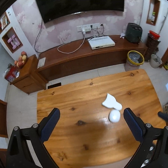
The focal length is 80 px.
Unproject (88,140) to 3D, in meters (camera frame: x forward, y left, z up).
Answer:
(0.261, -0.015, -0.230)

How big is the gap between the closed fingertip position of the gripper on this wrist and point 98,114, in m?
0.21

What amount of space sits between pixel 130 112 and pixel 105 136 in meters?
0.25

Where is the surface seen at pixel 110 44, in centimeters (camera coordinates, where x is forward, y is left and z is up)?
(89.4, -32.7, 50.9)

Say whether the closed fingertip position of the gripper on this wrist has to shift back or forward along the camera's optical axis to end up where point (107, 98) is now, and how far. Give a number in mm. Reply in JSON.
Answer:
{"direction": "forward", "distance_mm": 185}

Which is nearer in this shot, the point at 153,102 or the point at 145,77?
the point at 153,102

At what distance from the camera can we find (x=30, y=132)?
0.06 m

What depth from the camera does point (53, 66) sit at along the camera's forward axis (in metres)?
0.99

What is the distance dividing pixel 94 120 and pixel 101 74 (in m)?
0.95

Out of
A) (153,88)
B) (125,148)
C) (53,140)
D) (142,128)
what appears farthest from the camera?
(153,88)

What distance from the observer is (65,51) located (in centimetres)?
100.0

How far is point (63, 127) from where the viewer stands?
0.30 m

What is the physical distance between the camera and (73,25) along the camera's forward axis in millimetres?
874

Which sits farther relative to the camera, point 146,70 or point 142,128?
point 146,70

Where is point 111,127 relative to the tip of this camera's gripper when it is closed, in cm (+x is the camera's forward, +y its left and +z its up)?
(14.6, -9.7, -13.7)

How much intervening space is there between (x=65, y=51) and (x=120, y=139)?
1.08 meters

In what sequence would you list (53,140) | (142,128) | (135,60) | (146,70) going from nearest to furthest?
(142,128)
(53,140)
(135,60)
(146,70)

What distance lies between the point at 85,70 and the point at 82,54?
341 mm

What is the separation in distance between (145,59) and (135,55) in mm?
453

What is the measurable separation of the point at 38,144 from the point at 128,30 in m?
1.32

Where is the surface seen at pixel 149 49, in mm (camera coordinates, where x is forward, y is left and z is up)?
(893, -1080, 595)

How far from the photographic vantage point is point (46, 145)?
26.5 centimetres

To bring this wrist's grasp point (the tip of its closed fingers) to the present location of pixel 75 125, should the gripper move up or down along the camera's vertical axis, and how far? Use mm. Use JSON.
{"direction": "down", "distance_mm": 135}

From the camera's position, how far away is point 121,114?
292 mm

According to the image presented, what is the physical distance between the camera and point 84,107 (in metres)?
0.33

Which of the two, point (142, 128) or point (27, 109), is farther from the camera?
point (27, 109)

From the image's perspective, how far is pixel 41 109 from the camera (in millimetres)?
358
